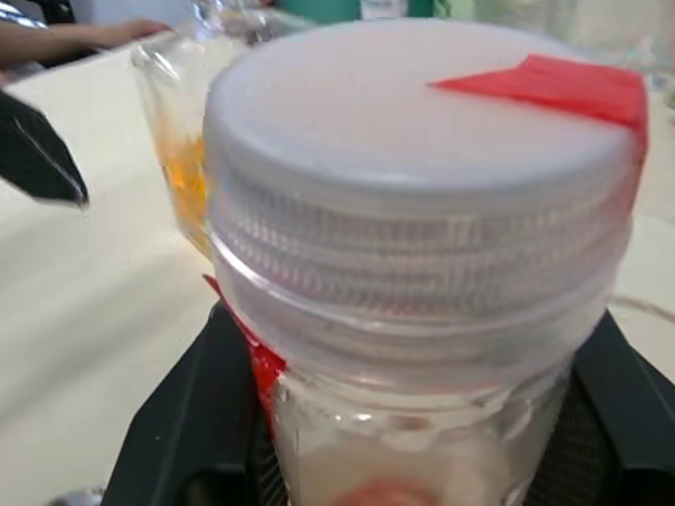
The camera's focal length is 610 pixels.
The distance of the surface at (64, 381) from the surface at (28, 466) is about 4.5 centimetres.
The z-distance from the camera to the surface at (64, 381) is 28.5 centimetres.
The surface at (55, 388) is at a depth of 28.1 centimetres.
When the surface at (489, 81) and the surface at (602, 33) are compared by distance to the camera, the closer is the surface at (489, 81).
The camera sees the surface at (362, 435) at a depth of 6.1 centimetres.
